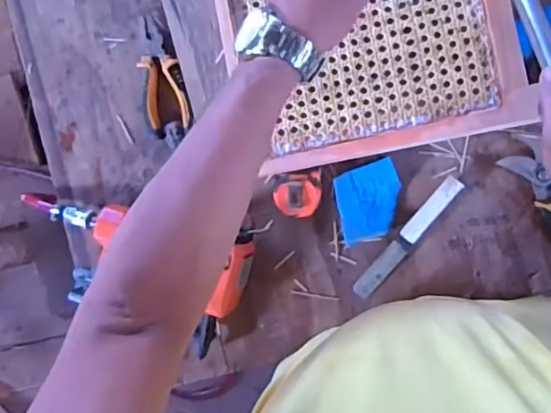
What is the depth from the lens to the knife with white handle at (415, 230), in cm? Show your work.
Edge pixels: (459, 178), (357, 297)
Real size across the view ≈ 19.4 cm
Size in pixels = sqrt((459 - 357)^2 + (297 - 178)^2) = 157 px
Focal length ≈ 560 px
Depth = focal length * real size / size in pixels = 560 * 19.4 / 157 = 69.2 cm
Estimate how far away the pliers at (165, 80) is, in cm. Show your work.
Edge pixels: (145, 15), (176, 144)
Real size across the view ≈ 17.2 cm
Size in pixels = sqrt((176 - 145)^2 + (144 - 15)^2) = 133 px
Depth = focal length * real size / size in pixels = 560 * 17.2 / 133 = 72.4 cm
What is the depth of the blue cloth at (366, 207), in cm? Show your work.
Edge pixels: (359, 166), (379, 240)
Real size across the view ≈ 9.5 cm
Size in pixels = sqrt((379 - 359)^2 + (240 - 166)^2) = 77 px
Depth = focal length * real size / size in pixels = 560 * 9.5 / 77 = 69.1 cm
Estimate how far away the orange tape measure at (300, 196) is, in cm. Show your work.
Edge pixels: (271, 196), (322, 196)
Real size across the view ≈ 6.5 cm
Size in pixels = 322 - 271 = 51 px
Depth = focal length * real size / size in pixels = 560 * 6.5 / 51 = 71.4 cm
